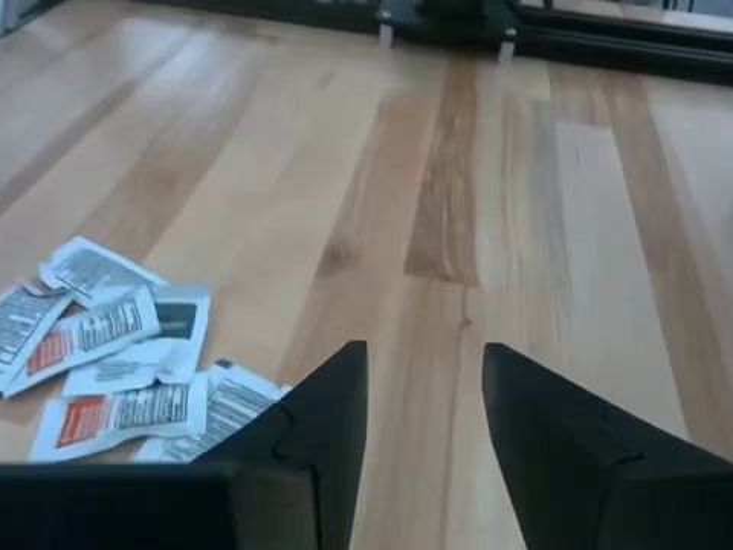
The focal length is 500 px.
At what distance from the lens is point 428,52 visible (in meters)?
0.44

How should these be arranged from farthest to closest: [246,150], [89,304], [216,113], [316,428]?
[216,113], [246,150], [89,304], [316,428]

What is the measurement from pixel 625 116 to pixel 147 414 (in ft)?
1.26

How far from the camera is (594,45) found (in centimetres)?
42.9

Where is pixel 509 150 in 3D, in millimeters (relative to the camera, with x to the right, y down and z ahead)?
(99, -86, 340)

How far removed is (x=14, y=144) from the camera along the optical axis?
31.6cm

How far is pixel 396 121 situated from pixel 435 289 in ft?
0.52

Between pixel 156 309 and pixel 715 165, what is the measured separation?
1.223 feet

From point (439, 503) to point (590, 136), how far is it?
0.29 m

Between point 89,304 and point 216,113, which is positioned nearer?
point 89,304

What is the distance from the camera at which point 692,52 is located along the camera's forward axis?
1.401ft

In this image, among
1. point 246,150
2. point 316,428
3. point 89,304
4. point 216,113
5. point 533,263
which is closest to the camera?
point 316,428

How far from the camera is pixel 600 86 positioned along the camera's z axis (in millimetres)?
413

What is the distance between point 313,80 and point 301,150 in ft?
0.32

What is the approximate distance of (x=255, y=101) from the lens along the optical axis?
1.204ft

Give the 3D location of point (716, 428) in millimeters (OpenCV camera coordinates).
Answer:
(149, 65, 205)

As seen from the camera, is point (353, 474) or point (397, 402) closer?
point (353, 474)

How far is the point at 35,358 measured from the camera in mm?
208

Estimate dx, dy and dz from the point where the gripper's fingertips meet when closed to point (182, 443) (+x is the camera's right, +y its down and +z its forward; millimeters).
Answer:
(-82, 45, 78)

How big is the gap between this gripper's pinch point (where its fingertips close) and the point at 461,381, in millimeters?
114

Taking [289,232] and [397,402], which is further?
[289,232]

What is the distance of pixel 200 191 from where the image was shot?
29.3cm

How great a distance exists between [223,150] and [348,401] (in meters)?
0.28

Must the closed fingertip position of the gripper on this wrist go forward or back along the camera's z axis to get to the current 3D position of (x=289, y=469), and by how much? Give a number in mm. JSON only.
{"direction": "back", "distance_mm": 56}

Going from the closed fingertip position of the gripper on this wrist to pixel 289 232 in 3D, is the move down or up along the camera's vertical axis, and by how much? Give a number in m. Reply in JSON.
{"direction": "up", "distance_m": 0.042}

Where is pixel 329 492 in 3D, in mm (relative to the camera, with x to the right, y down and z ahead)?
(-5, 29, 66)

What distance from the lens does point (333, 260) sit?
0.857 ft
